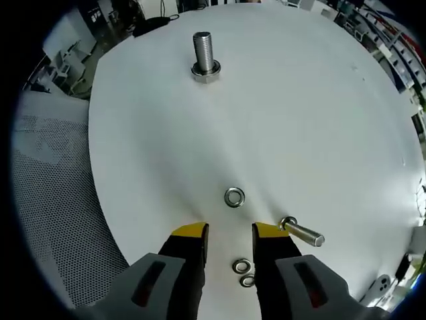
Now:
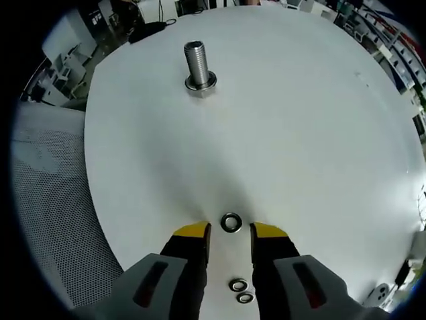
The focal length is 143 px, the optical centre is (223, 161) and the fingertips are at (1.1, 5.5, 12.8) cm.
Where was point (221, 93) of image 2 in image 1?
[224, 80]
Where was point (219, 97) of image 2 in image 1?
[223, 84]
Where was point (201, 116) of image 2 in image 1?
[205, 103]
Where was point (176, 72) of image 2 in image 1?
[182, 61]
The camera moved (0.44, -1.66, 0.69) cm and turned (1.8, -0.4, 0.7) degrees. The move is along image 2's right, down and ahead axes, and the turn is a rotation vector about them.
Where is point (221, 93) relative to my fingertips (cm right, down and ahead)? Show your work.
In image 1: (224, 80)
Lens distortion: too large to triangulate
Depth ≈ 15.3 cm
Right of the camera ≈ -0.2 cm
Down from the camera ≈ -8.0 cm
Offset = (right, down, depth) − fingertips = (-0.2, -8.0, 15.3) − (1.1, 5.5, 12.8) = (-1.3, -13.5, 2.5) cm
Would closing now pinch that exact spot? no
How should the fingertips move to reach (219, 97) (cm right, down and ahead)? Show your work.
In image 1: (223, 84)
Lens distortion: small
With the camera's turn undone = (223, 84) rotated by (-1.8, 0.4, -0.7) degrees = (223, 90)
Parallax in y = 90 − 97 = -7 px, too small to triangulate
Depth ≈ 15.2 cm
Right of the camera ≈ -0.5 cm
Down from the camera ≈ -7.3 cm
Offset = (right, down, depth) − fingertips = (-0.5, -7.3, 15.2) − (1.1, 5.5, 12.8) = (-1.6, -12.8, 2.4) cm
Would closing now pinch that exact spot? no
